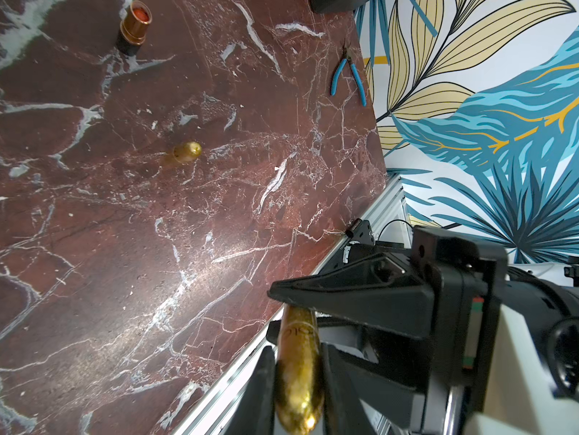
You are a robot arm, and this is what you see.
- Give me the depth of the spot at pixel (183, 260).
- Close to 0.310 m.
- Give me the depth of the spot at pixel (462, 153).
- Close to 0.574 m.
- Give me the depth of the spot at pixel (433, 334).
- Close to 0.105 m.
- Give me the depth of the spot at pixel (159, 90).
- Close to 0.284 m.
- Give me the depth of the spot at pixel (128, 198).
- Close to 0.269 m.
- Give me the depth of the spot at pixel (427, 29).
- Close to 0.505 m.
